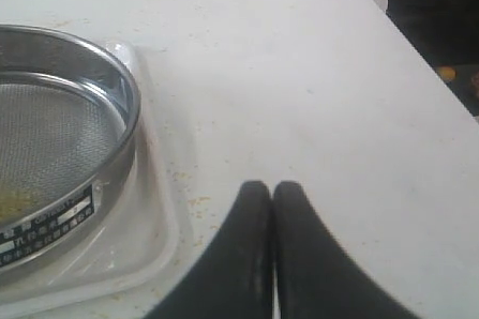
Question: Determine the axial distance between the fingertips and the white tray seen at (151,222).
Answer: 17.4 cm

Question: how far left-right is the sieve seen at (115,116) relative to the hand
Answer: left: 10.8 cm

Question: Does the white tray seen at (151,222) lie left or right of the jaws?
Answer: left

Question: Tool tip moves 50 cm along its heading. Still short of the sieve seen at (115,116) afterwards? (Y/N)
Answer: N

